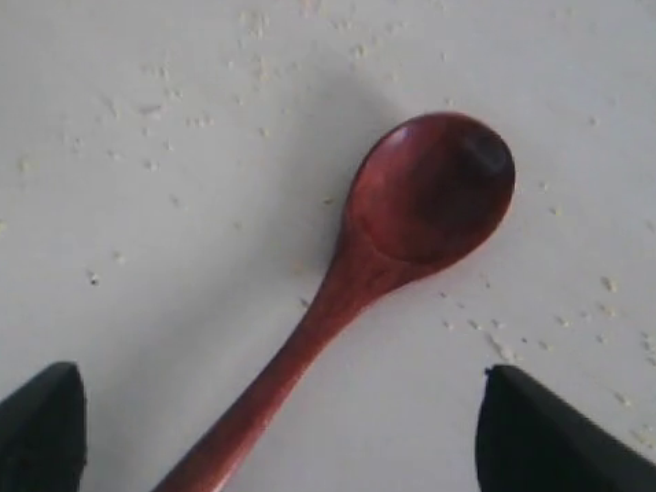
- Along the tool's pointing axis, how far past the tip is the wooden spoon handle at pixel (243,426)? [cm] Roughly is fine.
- 4 cm along the approach axis.
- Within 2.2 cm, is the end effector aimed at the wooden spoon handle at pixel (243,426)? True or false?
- false
